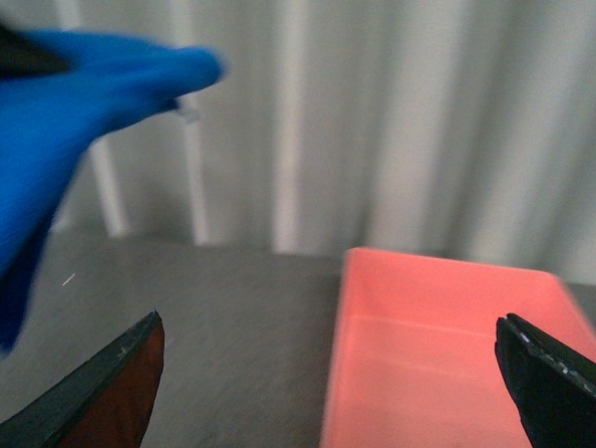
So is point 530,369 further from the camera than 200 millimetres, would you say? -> nope
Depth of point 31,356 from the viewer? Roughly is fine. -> 464 millimetres
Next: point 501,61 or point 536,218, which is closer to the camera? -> point 501,61
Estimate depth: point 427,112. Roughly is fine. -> 545 millimetres
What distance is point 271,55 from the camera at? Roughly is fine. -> 545 millimetres
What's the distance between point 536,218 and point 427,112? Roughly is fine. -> 241 millimetres
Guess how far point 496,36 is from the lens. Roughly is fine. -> 506 millimetres
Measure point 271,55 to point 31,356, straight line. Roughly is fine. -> 486 millimetres
